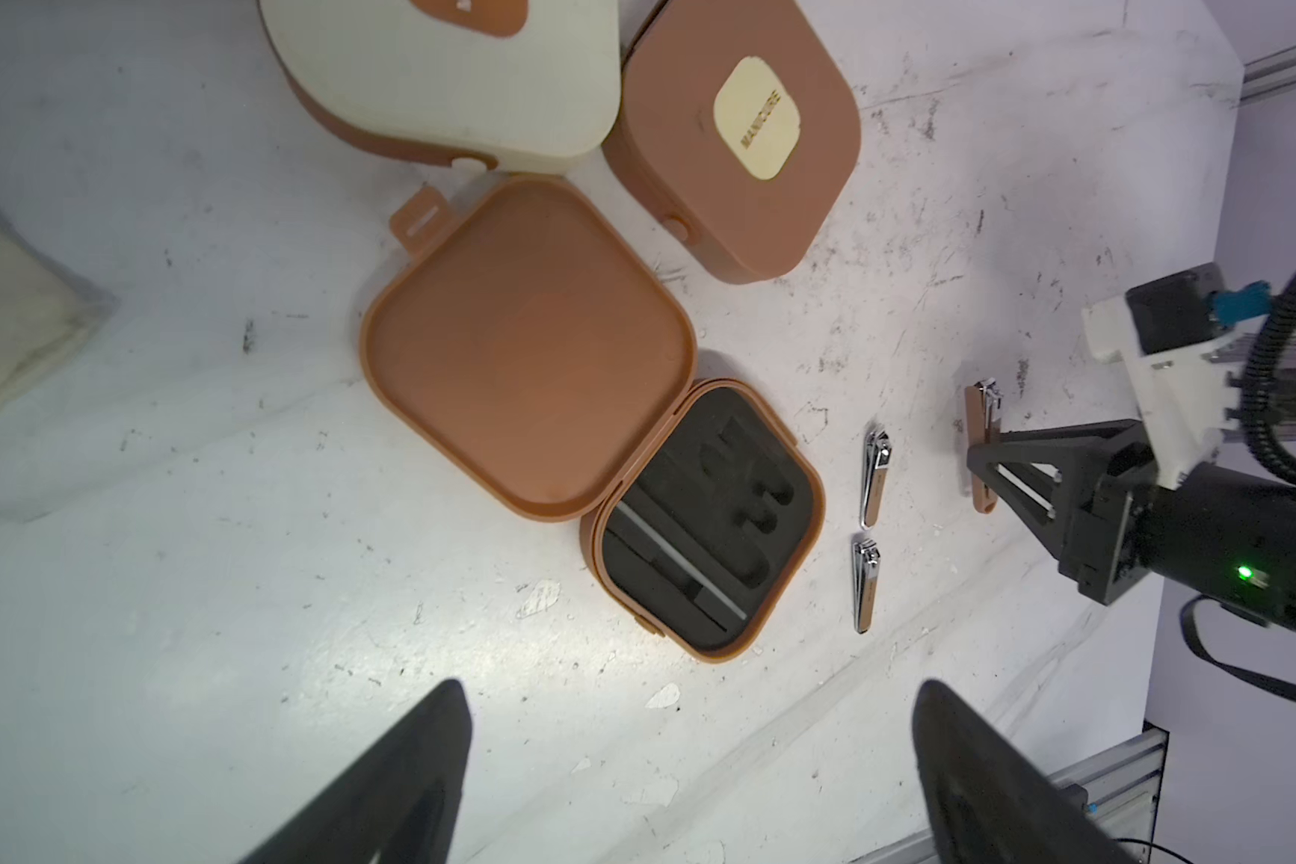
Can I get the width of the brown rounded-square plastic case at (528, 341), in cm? Approximately 10.7 centimeters.
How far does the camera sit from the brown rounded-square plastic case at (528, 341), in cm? 20.0 centimeters from the camera.
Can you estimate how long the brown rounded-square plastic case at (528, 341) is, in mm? Maybe 229 millimeters.
